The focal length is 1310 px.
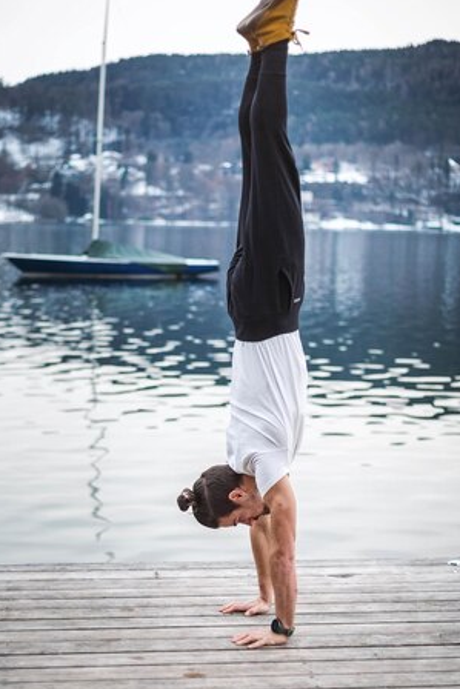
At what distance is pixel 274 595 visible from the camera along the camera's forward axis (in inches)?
190

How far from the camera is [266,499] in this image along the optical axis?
4.62m

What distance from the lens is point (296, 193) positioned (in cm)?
460

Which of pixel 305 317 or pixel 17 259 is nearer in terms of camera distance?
pixel 305 317

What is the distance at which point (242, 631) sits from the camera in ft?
15.8

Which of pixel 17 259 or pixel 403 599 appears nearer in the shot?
pixel 403 599

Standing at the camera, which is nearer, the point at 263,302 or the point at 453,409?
the point at 263,302

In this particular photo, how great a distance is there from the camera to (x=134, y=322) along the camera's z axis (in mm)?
37329

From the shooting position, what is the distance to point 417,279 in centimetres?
6678

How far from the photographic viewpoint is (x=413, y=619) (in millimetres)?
5045

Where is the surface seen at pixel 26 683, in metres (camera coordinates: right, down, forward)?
(-0.67, 1.11, 4.25)

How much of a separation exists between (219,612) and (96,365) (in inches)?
838

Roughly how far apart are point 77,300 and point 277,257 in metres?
40.4

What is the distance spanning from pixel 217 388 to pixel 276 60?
18.6 meters

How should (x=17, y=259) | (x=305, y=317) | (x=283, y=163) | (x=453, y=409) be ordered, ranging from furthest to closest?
1. (x=17, y=259)
2. (x=305, y=317)
3. (x=453, y=409)
4. (x=283, y=163)

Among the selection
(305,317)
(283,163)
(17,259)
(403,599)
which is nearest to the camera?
(283,163)

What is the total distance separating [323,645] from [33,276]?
4838 cm

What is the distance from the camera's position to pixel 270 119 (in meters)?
4.47

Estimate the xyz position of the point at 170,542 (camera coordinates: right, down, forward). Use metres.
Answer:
(-0.52, 1.70, 11.22)

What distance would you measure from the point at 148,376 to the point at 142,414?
5493 millimetres

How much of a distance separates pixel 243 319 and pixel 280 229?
35cm

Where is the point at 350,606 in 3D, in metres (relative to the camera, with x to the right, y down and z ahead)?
(0.48, 1.05, 5.19)

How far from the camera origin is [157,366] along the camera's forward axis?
1035 inches
